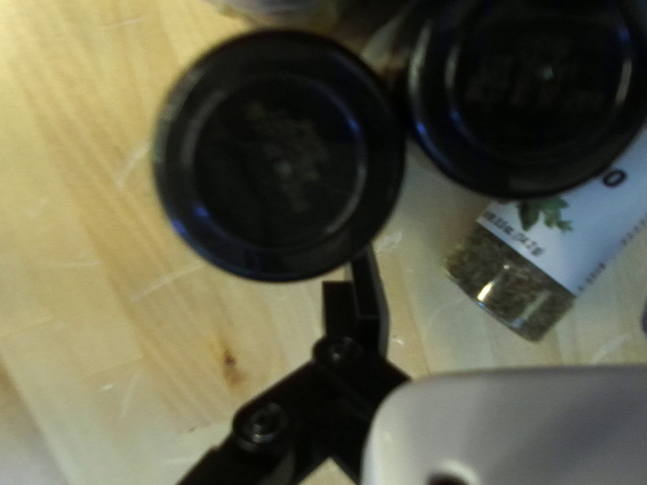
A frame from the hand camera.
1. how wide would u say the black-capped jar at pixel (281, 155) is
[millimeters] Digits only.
43
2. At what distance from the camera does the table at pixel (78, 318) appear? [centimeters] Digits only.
21.2
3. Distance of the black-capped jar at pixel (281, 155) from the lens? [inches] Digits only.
3.4
